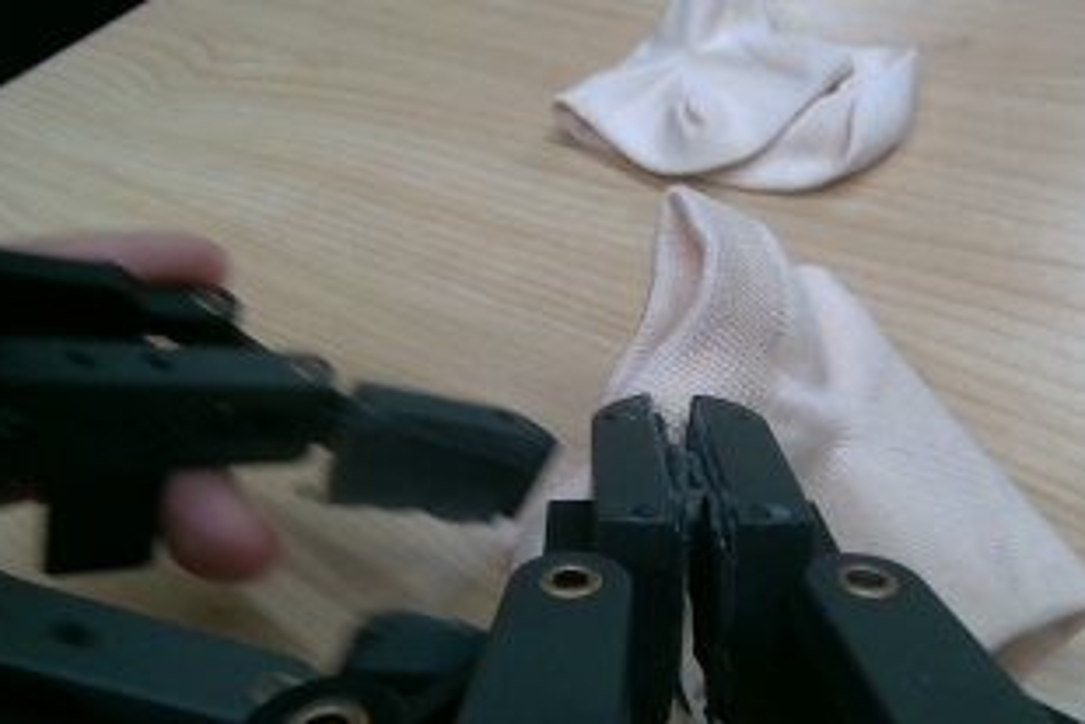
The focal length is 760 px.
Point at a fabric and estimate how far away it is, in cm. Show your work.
Location: (750, 106)
Opposite edges: (603, 70), (907, 119)
Span in pixels = sqrt((907 - 603)^2 + (119 - 70)^2) = 308 px
True span: about 9.9 cm
Depth = focal length * true span / span in pixels = 760 * 9.9 / 308 = 24.4 cm
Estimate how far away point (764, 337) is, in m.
0.115
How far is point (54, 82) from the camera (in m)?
0.338
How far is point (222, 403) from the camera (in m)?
0.122
